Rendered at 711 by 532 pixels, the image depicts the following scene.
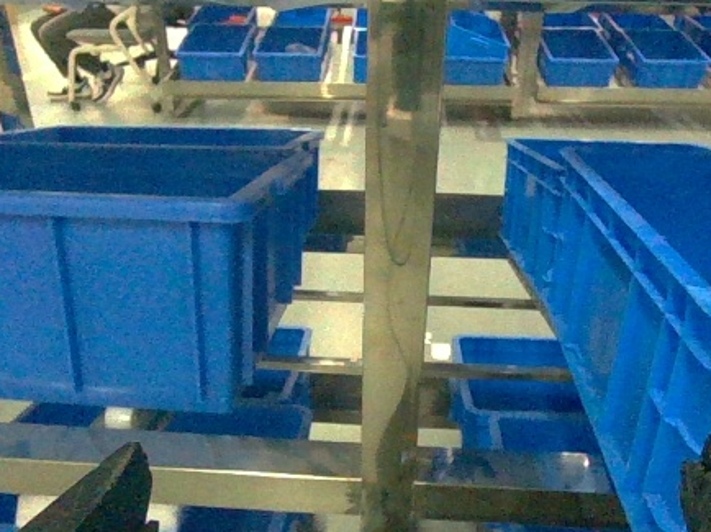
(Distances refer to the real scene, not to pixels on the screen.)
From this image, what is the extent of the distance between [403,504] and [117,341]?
0.806 ft

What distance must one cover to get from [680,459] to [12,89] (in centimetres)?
110.0

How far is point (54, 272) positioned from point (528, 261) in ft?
1.732

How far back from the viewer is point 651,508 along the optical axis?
1.190 ft

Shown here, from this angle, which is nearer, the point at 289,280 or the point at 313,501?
the point at 313,501

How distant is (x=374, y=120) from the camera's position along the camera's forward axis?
1.146 ft

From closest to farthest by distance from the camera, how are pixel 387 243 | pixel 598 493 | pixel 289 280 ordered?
pixel 387 243
pixel 598 493
pixel 289 280

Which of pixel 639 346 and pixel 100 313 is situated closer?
pixel 639 346

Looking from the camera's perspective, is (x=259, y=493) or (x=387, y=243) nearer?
(x=387, y=243)

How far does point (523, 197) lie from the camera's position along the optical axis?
2.765ft

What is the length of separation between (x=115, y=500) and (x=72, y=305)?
0.447 meters

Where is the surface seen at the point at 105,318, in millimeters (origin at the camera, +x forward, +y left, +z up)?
(495, 186, -40)

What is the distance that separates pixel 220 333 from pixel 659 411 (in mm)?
303

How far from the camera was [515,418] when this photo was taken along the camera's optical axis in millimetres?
967

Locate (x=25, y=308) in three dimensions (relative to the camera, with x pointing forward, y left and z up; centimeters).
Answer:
(49.7, 24.7, -3.2)

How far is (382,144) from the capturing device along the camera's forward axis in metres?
0.349

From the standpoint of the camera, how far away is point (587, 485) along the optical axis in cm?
44.5

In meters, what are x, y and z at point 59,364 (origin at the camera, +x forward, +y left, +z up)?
(0.509, 0.228, -0.076)

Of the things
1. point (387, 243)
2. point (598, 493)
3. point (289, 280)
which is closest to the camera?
point (387, 243)

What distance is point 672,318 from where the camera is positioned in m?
0.348

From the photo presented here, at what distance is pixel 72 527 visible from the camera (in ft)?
0.251

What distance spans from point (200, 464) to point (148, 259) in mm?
152

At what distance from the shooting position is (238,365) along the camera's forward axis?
0.517 meters
